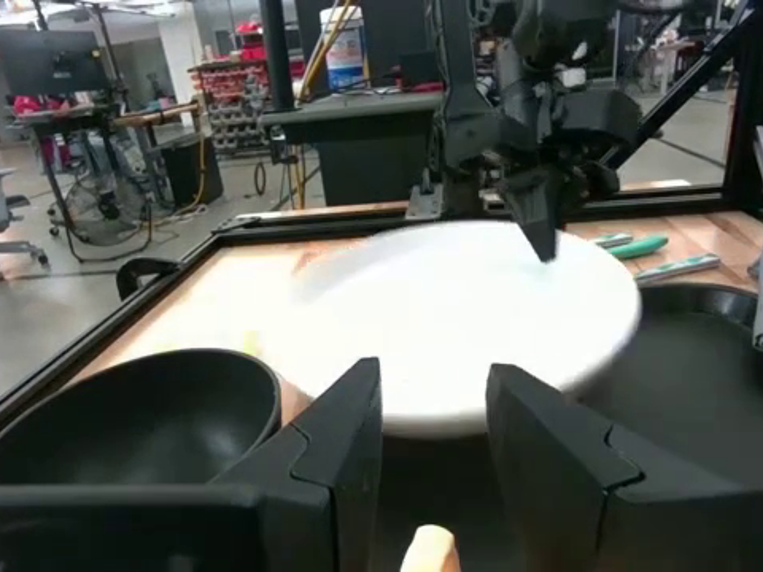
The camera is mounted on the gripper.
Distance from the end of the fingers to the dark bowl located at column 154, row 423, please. 25.0 centimeters.
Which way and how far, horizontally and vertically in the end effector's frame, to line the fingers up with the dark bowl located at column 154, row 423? Left 14.8 centimeters; down 12.2 centimeters.
